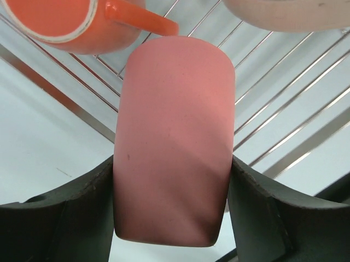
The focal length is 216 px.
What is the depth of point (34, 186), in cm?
32.3
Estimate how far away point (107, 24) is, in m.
0.135
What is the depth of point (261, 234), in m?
0.079
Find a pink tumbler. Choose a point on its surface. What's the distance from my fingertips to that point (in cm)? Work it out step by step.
Where the fingertips would meet: at (174, 156), depth ≈ 14.9 cm
Pink tumbler: at (175, 142), depth ≈ 9.6 cm
Ahead = object depth − fingertip depth = 9.6 − 14.9 = -5.3 cm
Right of the fingertips ≈ 0.1 cm
Down from the fingertips ≈ -1.3 cm
Distance = √(ahead² + right² + down²) = √((-5.3)² + 0.1² + (-1.3)²) = 5.5 cm
